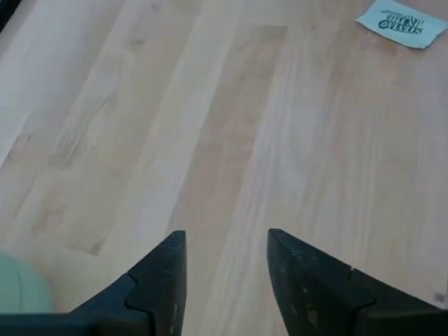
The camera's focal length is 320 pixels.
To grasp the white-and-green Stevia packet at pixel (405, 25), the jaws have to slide right.
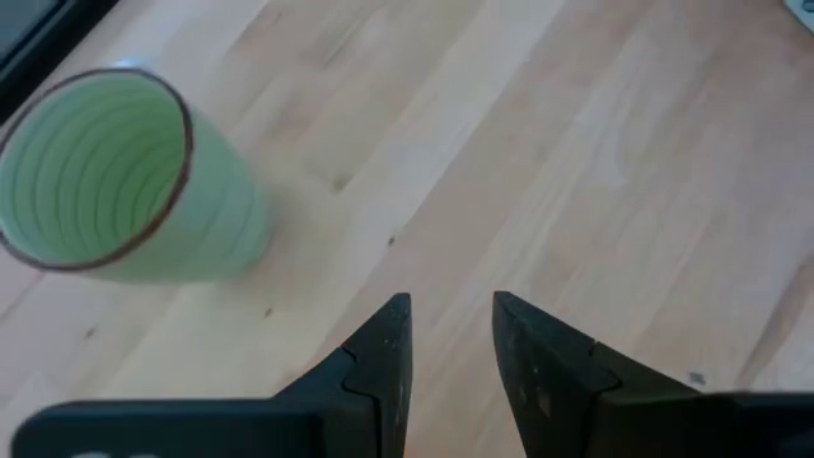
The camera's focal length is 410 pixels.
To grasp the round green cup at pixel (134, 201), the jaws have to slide left.
